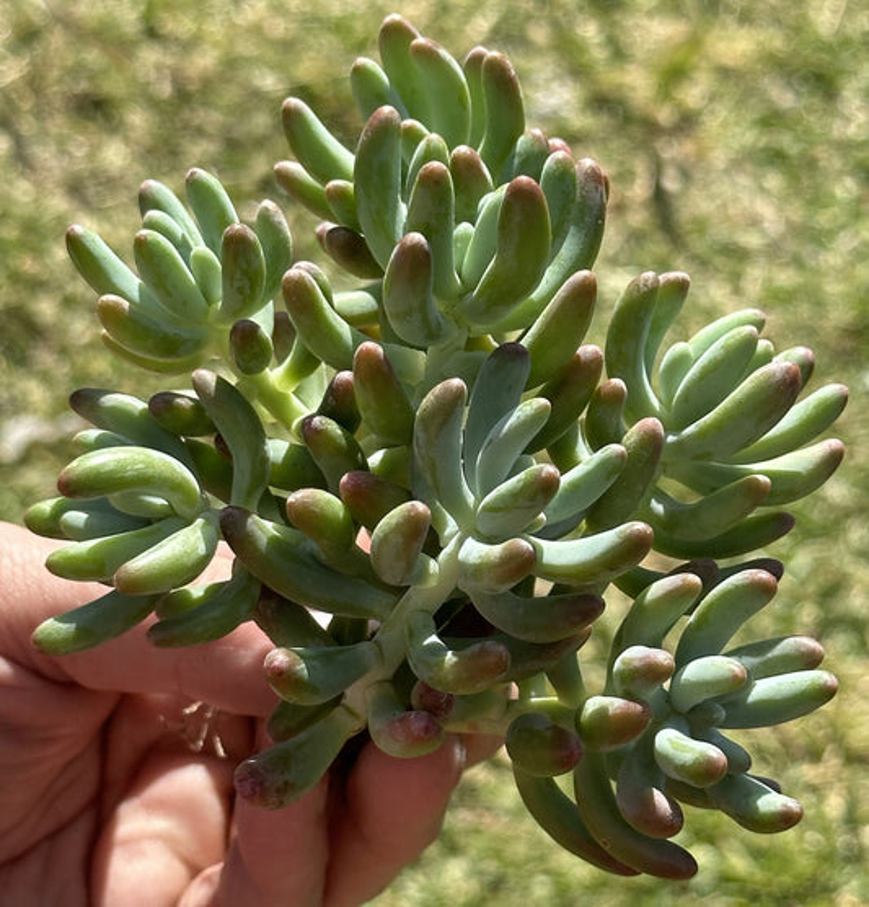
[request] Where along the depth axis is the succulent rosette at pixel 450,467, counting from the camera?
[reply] 22.9 centimeters.
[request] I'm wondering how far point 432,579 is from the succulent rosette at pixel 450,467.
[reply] 1.5 centimeters.
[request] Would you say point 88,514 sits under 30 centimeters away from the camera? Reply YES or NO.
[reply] YES.
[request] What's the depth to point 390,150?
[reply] 24.0 centimeters.
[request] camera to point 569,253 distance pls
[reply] 24.7 centimeters.
